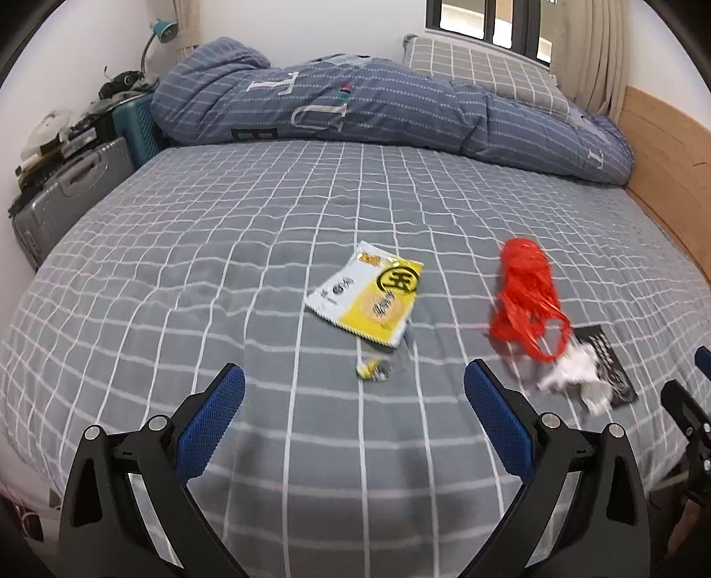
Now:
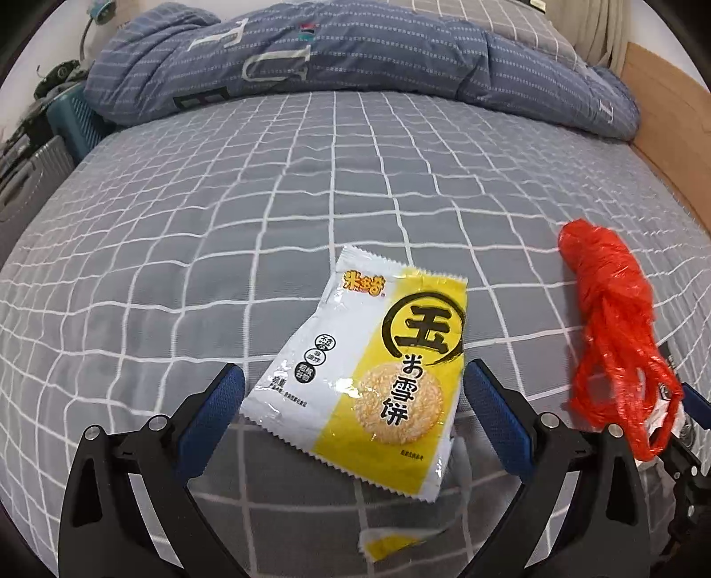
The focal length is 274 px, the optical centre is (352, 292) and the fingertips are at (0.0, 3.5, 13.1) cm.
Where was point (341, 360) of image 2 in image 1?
[355, 288]
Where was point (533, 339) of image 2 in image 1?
[467, 298]
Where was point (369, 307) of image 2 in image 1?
[371, 269]
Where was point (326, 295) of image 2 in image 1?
[350, 261]
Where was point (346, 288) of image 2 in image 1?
[360, 260]
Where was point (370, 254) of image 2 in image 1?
[374, 247]
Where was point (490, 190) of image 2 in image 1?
[460, 223]
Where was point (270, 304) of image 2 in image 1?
[320, 267]
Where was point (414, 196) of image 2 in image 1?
[407, 224]
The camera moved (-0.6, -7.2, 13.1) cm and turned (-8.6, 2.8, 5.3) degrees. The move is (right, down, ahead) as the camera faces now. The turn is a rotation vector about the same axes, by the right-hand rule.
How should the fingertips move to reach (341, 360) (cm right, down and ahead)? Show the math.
Same point in image 1: (355, 288)
Lens distortion: small
With the camera's turn undone = (355, 288) rotated by (8.6, -2.8, -5.3) degrees = (339, 247)
Shift in y = 247 - 360 = -113 px
Pixels from centre = 247 - 292 = -45 px
Depth = (focal length × move down - pixels from centre × move ahead) / shift = (274 × (-7.2) - (-45) × 13.1) / (-113) = (-1972.8 - (-589.5)) / (-113) = -1383.3 / (-113) = 12.2 cm
Right of the camera = (x - centre x) × depth / focal length = (341 - 352) × 12.2 / 274 = -0.5 cm
Down from the camera = (y - centre y) × depth / focal length = (360 - 292) × 12.2 / 274 = 3.0 cm
From the fingertips = (right, down, depth) - fingertips = (-0.5, 3.0, 12.2) - (0.0, 3.5, 13.1) = (-0.5, -0.5, -0.9) cm
Between the fingers? yes
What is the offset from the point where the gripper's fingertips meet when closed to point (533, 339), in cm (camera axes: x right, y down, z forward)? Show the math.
Same point in image 1: (467, 298)
Lens distortion: too large to triangulate
Depth ≈ 13.7 cm
Right of the camera ≈ 10.8 cm
Down from the camera ≈ 2.8 cm
From the fingertips = (right, down, depth) - fingertips = (10.8, 2.8, 13.7) - (0.0, 3.5, 13.1) = (10.8, -0.7, 0.6) cm
Between the fingers? no
